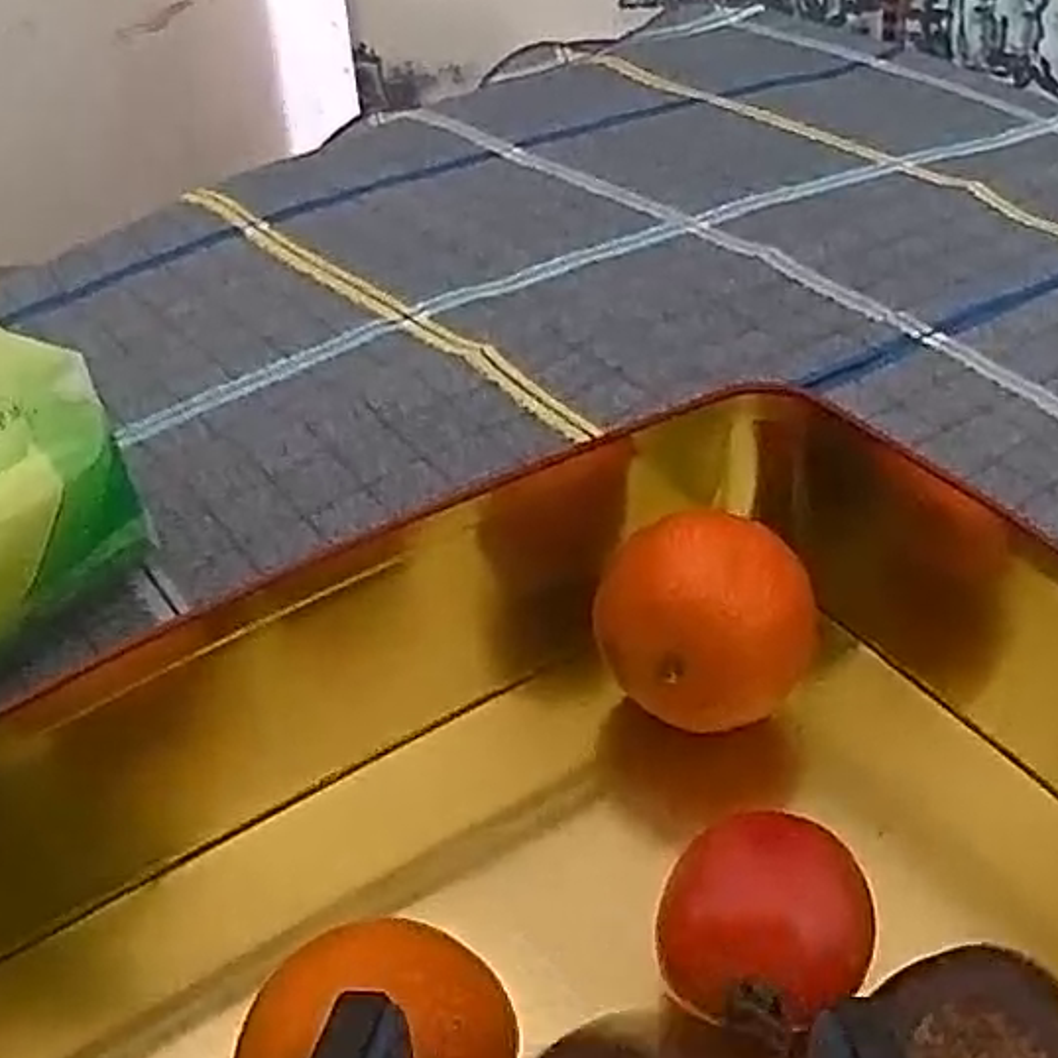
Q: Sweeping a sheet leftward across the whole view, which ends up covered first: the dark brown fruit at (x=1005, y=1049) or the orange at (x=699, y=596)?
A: The dark brown fruit
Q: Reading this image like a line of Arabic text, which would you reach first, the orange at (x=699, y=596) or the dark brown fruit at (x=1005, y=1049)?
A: The dark brown fruit
